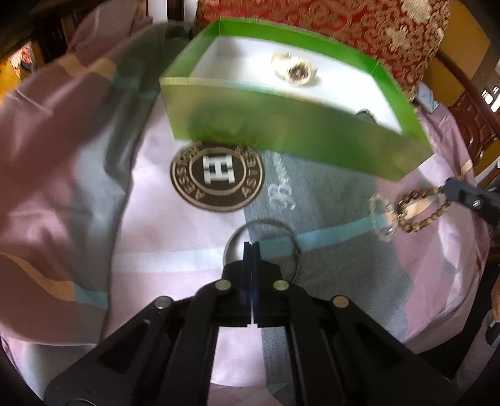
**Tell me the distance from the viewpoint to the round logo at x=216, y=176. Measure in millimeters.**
About 160 mm.

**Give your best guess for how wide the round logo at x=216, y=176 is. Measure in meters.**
0.080 m wide.

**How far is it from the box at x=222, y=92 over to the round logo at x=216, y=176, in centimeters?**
About 7.0 cm, straight-line.

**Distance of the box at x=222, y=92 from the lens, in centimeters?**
Maybe 11.9 cm.

